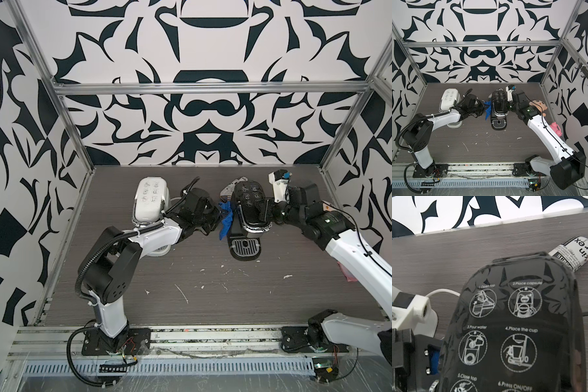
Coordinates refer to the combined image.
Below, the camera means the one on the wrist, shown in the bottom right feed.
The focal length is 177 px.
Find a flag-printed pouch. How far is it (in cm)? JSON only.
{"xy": [575, 251], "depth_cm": 33.9}
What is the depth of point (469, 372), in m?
0.11
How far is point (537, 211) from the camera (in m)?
0.49
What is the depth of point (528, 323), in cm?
11.2
